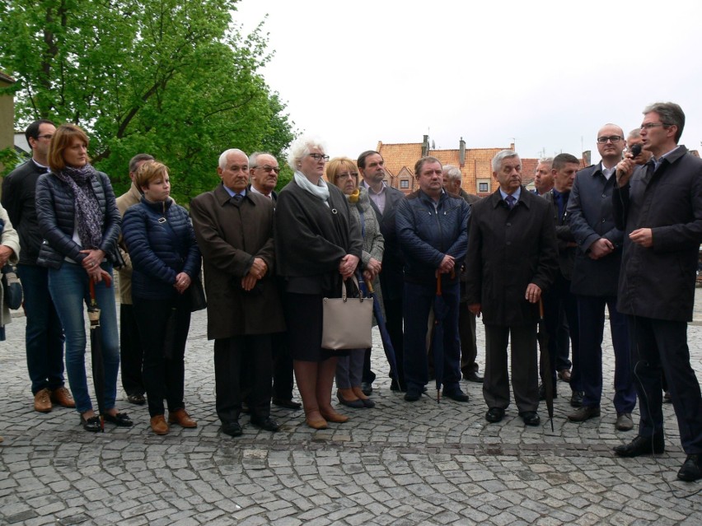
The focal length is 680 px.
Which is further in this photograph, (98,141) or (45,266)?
(98,141)

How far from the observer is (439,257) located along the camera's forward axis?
6.20 m

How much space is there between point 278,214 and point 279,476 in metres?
2.14

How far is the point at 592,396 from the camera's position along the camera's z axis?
5.76m

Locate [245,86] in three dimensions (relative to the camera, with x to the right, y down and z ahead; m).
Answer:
(-3.66, -6.14, 23.66)

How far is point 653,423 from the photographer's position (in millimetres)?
4801

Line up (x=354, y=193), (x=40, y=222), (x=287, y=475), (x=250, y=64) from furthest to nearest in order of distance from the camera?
(x=250, y=64), (x=354, y=193), (x=40, y=222), (x=287, y=475)

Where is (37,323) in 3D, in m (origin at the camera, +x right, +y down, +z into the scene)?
(-2.76, 0.54, 5.98)

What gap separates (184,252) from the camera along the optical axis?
18.6 ft

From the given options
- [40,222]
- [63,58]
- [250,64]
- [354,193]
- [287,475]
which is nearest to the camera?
[287,475]

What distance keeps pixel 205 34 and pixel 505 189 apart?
1954 cm

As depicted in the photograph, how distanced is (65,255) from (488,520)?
3716 millimetres

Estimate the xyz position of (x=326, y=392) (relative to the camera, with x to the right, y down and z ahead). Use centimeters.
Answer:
(-21, 111, 581)

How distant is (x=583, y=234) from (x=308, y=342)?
2476mm

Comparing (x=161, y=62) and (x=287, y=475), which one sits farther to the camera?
(x=161, y=62)

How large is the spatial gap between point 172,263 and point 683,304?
3.80m

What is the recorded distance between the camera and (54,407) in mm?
6172

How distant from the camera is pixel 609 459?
4750 mm

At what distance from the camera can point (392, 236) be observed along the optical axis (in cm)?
678

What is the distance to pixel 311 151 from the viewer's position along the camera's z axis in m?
5.73

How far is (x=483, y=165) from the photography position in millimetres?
65125

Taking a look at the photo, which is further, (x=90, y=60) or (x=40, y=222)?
(x=90, y=60)

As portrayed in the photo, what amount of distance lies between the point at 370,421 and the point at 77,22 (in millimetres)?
19218
